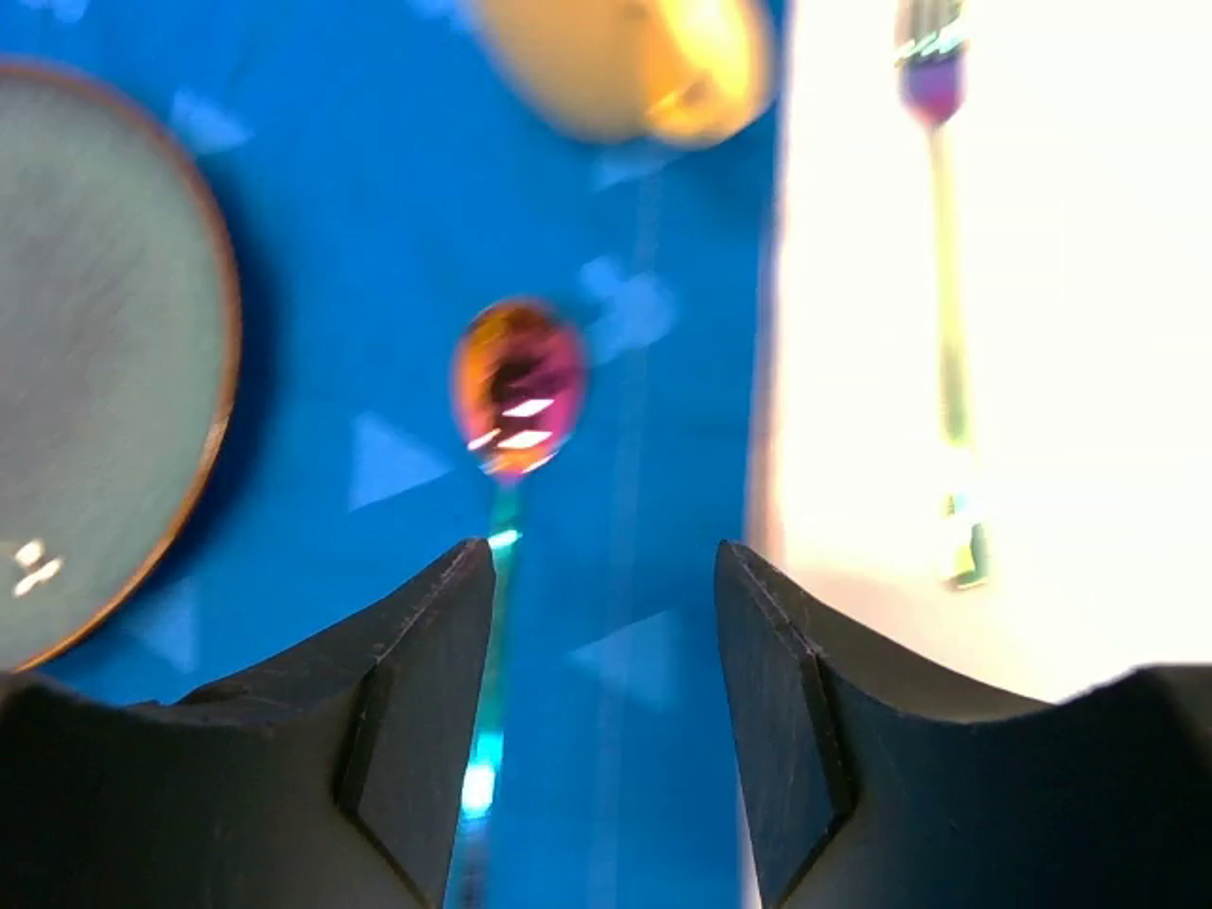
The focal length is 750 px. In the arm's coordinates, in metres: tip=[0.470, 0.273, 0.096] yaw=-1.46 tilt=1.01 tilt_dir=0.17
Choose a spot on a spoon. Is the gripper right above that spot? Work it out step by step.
Spoon: pixel (519, 360)
Spot straight below the gripper: (631, 560)
Error right in the picture ~ -0.031 m
Error up in the picture ~ 0.059 m
Picture right, in the arm's axes = (cos(yaw), sin(yaw)) = (cos(-1.46), sin(-1.46)) = (0.111, -0.994)
Picture up, in the arm's axes = (-sin(yaw), cos(yaw)) = (0.994, 0.111)
Move = error right * picture right + error up * picture up = -0.031 * (0.111, -0.994) + 0.059 * (0.994, 0.111) = (0.055, 0.037) m
Goal = tip + move = (0.470, 0.273) + (0.055, 0.037) = (0.525, 0.310) m
Length of the move = sqrt(0.055**2 + 0.037**2) = 0.066 m
Lined up (within 0.02 m)? 0.066 >= 0.02, so no
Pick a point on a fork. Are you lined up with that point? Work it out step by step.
Fork: pixel (932, 38)
Spot straight below the gripper: (631, 560)
Error right in the picture ~ 0.104 m
Error up in the picture ~ 0.174 m
Picture right, in the arm's axes = (cos(yaw), sin(yaw)) = (cos(-1.46), sin(-1.46)) = (0.111, -0.994)
Picture up, in the arm's axes = (-sin(yaw), cos(yaw)) = (0.994, 0.111)
Move = error right * picture right + error up * picture up = 0.104 * (0.111, -0.994) + 0.174 * (0.994, 0.111) = (0.184, -0.084) m
Goal = tip + move = (0.470, 0.273) + (0.184, -0.084) = (0.654, 0.189) m
Length of the move = sqrt(0.184**2 + (-0.084)**2) = 0.202 m
Lined up (within 0.02 m)? 0.202 >= 0.02, so no
